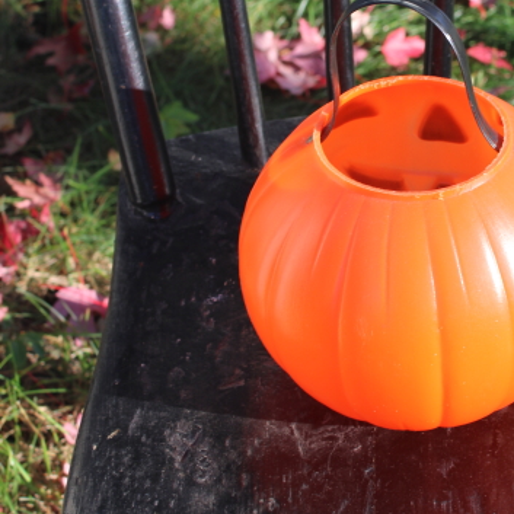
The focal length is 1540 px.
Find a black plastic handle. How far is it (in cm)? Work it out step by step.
Position in the image: (437, 22)
Edges: (344, 12), (498, 139)
Size in pixels = √((498 - 344)² + (139 - 12)²) = 200 px
Real size ≈ 10.8 cm
Depth = focal length × real size / size in pixels = 1540 × 10.8 / 200 = 83.2 cm
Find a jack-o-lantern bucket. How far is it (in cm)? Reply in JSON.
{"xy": [415, 249], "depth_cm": 85.7}
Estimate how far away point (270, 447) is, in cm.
94.5
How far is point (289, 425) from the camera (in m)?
0.96
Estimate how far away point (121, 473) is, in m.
0.94
